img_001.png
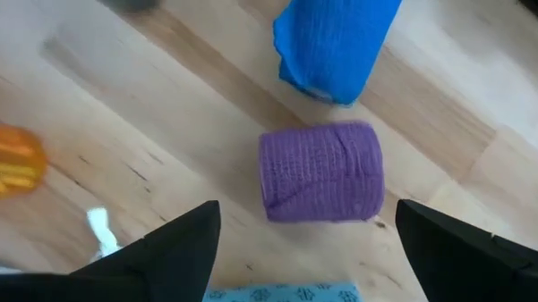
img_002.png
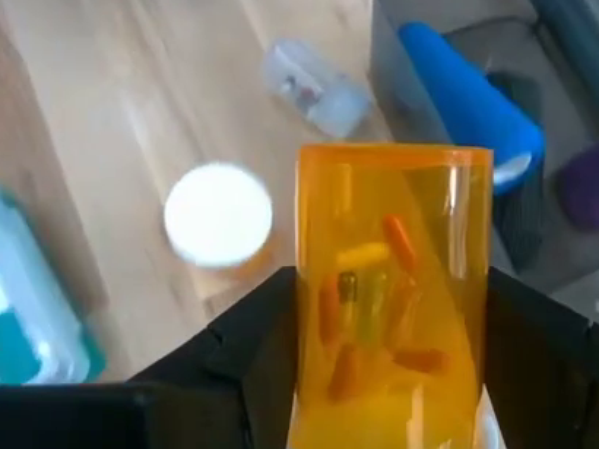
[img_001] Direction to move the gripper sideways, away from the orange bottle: right.
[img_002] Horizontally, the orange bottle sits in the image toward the right.
